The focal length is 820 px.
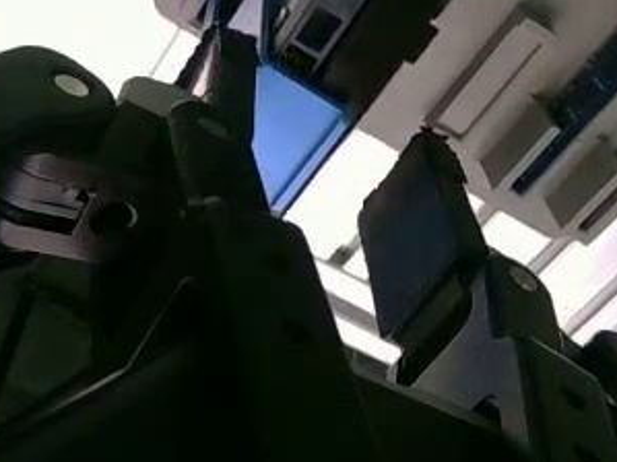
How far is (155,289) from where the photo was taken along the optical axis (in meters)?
0.099

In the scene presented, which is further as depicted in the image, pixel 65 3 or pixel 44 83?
pixel 65 3

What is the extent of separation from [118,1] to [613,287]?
261 mm

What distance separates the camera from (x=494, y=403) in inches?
3.93

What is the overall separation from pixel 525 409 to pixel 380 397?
0.63 inches

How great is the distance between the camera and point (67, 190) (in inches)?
3.95

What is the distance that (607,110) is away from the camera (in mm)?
333

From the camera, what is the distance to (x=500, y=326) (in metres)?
0.110

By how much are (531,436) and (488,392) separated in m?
0.014

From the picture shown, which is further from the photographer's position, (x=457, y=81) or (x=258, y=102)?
(x=457, y=81)

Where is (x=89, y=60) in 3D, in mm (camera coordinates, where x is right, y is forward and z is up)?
(-87, 320, 68)

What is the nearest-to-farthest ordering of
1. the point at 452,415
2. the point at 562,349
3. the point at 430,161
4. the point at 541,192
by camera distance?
1. the point at 452,415
2. the point at 562,349
3. the point at 430,161
4. the point at 541,192

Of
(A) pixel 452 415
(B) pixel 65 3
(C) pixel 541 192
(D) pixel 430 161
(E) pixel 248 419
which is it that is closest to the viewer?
(E) pixel 248 419

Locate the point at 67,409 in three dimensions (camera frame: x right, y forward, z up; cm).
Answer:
(-2.1, 7.2, -1.6)

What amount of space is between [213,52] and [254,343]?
0.079 m

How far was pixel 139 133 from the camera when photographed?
11.1 cm

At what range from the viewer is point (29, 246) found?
3.99 inches

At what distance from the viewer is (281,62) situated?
6.13 inches

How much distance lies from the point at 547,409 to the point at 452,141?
243 millimetres

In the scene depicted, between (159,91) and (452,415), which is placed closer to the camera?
(452,415)

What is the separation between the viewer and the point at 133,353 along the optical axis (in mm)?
93

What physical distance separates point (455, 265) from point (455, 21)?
0.203 m

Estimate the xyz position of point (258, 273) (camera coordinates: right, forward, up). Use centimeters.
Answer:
(-0.5, 8.6, -0.4)
